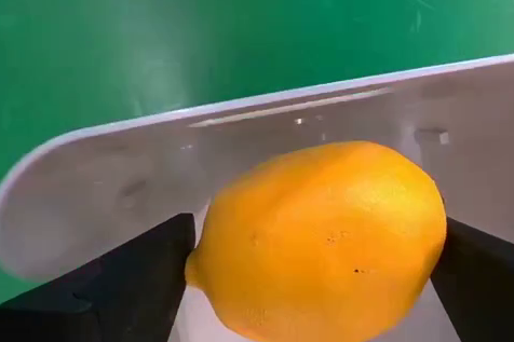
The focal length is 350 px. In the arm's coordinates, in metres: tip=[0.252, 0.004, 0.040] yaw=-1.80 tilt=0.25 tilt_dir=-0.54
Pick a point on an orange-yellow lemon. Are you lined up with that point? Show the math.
Orange-yellow lemon: at (323, 245)
Where the gripper would land: (317, 233)
Error right in the picture ≈ -0.003 m
Error up in the picture ≈ 0.005 m (measured in the arm's xy plane; from this camera angle, the point appears below the landing spot)
Picture right, in the arm's axes = (cos(yaw), sin(yaw)) = (cos(-1.80), sin(-1.80)) = (-0.227, -0.974)
Picture up, in the arm's axes = (-sin(yaw), cos(yaw)) = (0.974, -0.227)
Move = error right × picture right + error up × picture up = -0.003 × (-0.227, -0.974) + 0.005 × (0.974, -0.227) = (0.006, 0.002) m
Goal = tip + move = (0.252, 0.004) + (0.006, 0.002) = (0.258, 0.006) m
Distance to move = √(0.006² + 0.002²) = 0.006 m
Lined up (within 0.02 m)? 0.006 < 0.02, so yes
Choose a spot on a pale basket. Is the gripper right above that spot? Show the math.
Pale basket: at (295, 121)
Where the gripper would land: (317, 233)
Error right in the picture ≈ -0.002 m
Error up in the picture ≈ 0.035 m
Picture right, in the arm's axes = (cos(yaw), sin(yaw)) = (cos(-1.80), sin(-1.80)) = (-0.227, -0.974)
Picture up, in the arm's axes = (-sin(yaw), cos(yaw)) = (0.974, -0.227)
Move = error right × picture right + error up × picture up = -0.002 × (-0.227, -0.974) + 0.035 × (0.974, -0.227) = (0.035, -0.006) m
Goal = tip + move = (0.252, 0.004) + (0.035, -0.006) = (0.287, -0.002) m
Distance to move = √(0.035² + (-0.006)²) = 0.036 m
Lined up (within 0.02 m)? 0.036 ≥ 0.02, so no
